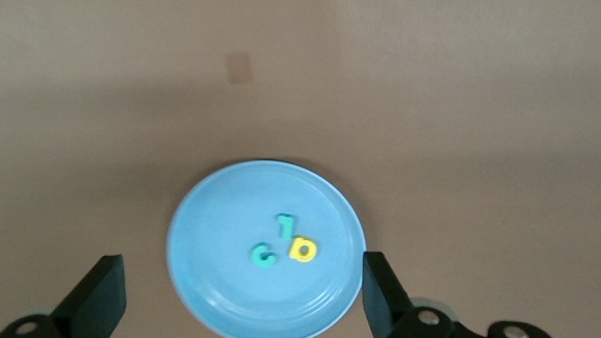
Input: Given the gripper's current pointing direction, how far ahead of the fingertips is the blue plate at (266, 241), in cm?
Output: 24.7cm
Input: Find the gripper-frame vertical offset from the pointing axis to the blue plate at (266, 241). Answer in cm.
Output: 9.6cm down
